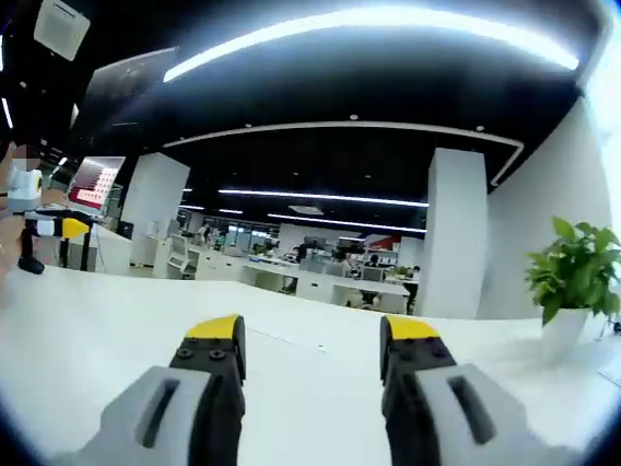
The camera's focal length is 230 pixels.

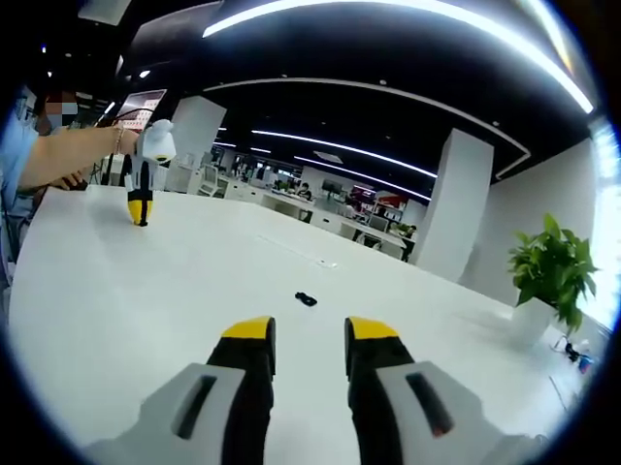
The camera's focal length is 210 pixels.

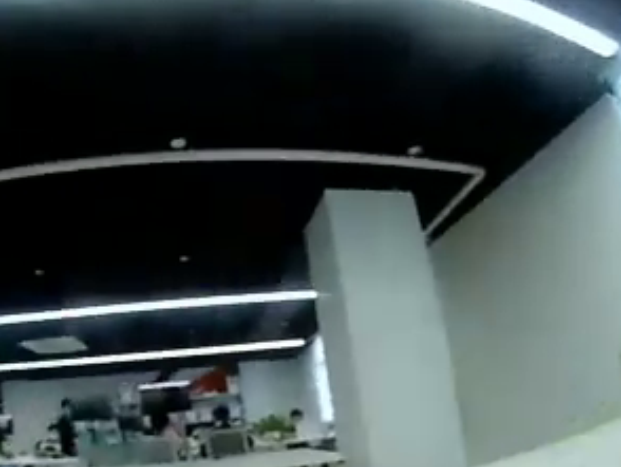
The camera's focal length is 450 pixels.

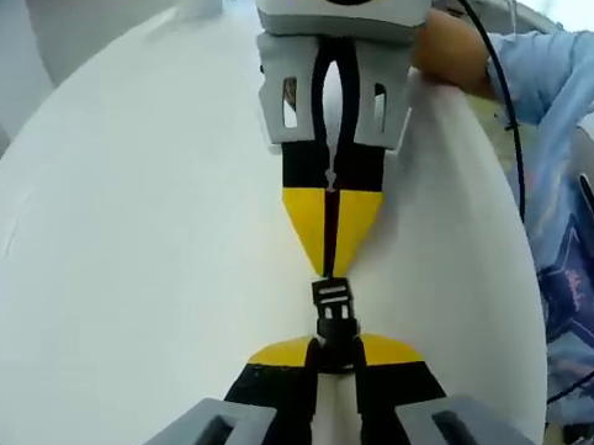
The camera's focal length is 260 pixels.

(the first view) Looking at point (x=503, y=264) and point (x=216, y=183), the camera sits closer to point (x=503, y=264).
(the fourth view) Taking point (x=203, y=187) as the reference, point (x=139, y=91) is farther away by 0.12 m.
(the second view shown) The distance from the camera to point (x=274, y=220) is 0.88 m.
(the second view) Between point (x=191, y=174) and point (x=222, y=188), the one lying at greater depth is point (x=191, y=174).
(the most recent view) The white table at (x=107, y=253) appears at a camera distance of 0.16 m.
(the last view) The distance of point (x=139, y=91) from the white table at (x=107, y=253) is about 0.27 m.
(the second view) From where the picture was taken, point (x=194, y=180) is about 3.32 m away.
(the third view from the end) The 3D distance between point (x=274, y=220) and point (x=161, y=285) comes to 0.70 m.
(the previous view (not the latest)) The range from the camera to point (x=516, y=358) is 2.84 m.
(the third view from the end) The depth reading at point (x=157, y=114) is 3.46 m.
